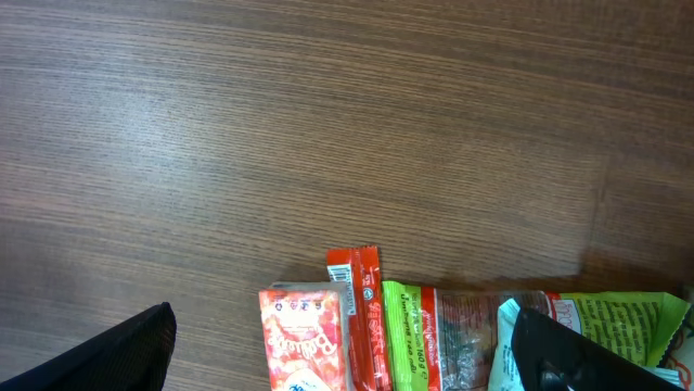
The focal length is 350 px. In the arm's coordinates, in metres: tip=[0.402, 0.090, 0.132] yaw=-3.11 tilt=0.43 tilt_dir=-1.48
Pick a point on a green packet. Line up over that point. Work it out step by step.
Green packet: pixel (439, 320)
Where the gripper would land: (350, 247)
Offset right in the image ~ 0.056 m
Offset up in the image ~ -0.042 m
Image right, in the arm's axes = (cos(yaw), sin(yaw)) = (cos(-3.11), sin(-3.11)) = (-1.000, -0.032)
Image up, in the arm's axes = (-sin(yaw), cos(yaw)) = (0.032, -1.000)
Move = offset right * image right + offset up * image up = 0.056 * (-1.000, -0.032) + (-0.042) * (0.032, -1.000) = (-0.057, 0.040) m
New position = tip + move = (0.402, 0.090) + (-0.057, 0.040) = (0.345, 0.130) m
Distance to move = sqrt((-0.057)**2 + 0.040**2) = 0.070 m
Lined up to begin with (within 0.02 m)? 0.070 >= 0.02, so no
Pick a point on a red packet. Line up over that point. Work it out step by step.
Red packet: pixel (352, 262)
Where the gripper would land: (350, 247)
Offset right in the image ~ 0.002 m
Offset up in the image ~ -0.009 m
Image right, in the arm's axes = (cos(yaw), sin(yaw)) = (cos(-3.11), sin(-3.11)) = (-1.000, -0.032)
Image up, in the arm's axes = (-sin(yaw), cos(yaw)) = (0.032, -1.000)
Move = offset right * image right + offset up * image up = 0.002 * (-1.000, -0.032) + (-0.009) * (0.032, -1.000) = (-0.002, 0.009) m
New position = tip + move = (0.402, 0.090) + (-0.002, 0.009) = (0.400, 0.099) m
Distance to move = sqrt((-0.002)**2 + 0.009**2) = 0.009 m
Lined up to begin with (within 0.02 m)? 0.009 < 0.02, so yes
